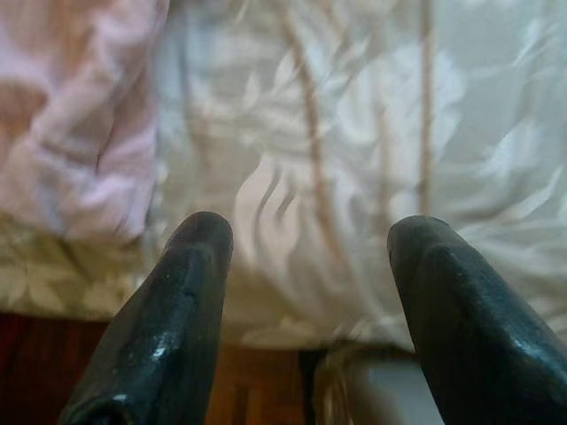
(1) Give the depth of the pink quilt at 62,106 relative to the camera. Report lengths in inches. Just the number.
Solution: 8.4
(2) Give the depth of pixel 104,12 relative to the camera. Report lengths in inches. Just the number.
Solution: 8.4
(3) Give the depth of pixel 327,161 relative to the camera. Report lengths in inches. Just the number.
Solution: 10.2
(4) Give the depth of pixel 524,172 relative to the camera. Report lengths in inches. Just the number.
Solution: 10.1
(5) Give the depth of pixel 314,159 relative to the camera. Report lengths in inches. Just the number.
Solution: 10.2
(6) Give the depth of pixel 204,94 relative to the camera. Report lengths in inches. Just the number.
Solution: 10.6
